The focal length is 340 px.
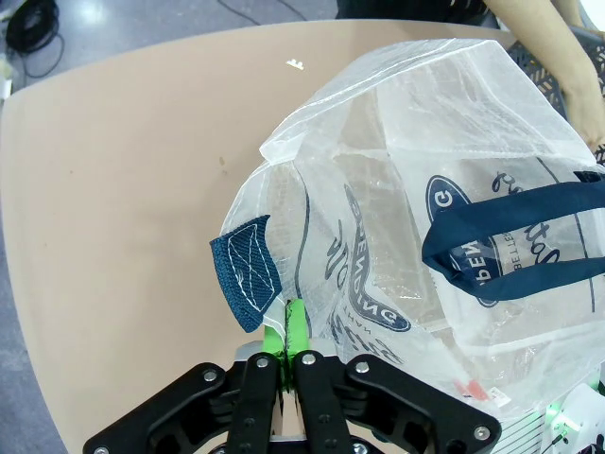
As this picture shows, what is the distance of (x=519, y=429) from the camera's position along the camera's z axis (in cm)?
40.7

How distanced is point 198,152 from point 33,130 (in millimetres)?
241

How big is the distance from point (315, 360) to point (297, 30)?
403mm

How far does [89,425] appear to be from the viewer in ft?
1.116

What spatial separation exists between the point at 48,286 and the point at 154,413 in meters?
0.375

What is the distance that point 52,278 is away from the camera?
340 millimetres

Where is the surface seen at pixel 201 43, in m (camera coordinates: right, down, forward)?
(-0.123, -0.231, 0.367)

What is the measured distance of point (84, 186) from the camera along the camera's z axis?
0.347 metres

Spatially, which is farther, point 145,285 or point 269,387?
point 145,285

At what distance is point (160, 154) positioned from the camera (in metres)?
0.360

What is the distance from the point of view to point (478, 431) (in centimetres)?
7.0

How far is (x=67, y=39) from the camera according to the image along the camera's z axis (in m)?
1.172

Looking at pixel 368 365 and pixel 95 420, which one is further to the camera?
pixel 95 420

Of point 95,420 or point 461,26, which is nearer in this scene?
point 95,420

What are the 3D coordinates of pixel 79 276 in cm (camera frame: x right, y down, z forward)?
(-26.3, 5.3, 34.5)

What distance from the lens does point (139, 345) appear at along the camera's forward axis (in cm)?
35.3

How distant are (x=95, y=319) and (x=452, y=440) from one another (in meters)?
0.399
